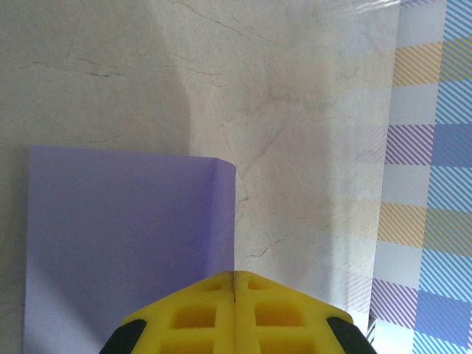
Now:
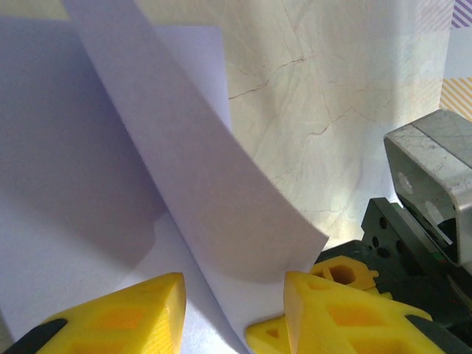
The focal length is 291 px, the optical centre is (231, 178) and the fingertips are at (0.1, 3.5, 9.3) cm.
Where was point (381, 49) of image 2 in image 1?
[320, 185]
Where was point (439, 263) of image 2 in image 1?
out of view
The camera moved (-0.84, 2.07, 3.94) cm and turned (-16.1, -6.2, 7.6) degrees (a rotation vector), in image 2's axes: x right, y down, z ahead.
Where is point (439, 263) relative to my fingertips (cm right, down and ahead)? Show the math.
Match in image 1: out of view, so can't triangulate
Depth ≈ 12.8 cm
Right of the camera ≈ 9.3 cm
Down from the camera ≈ 3.8 cm
Offset = (right, down, depth) − fingertips = (9.3, 3.8, 12.8) − (0.1, 3.5, 9.3) = (9.2, 0.3, 3.5) cm
Between the fingers? no
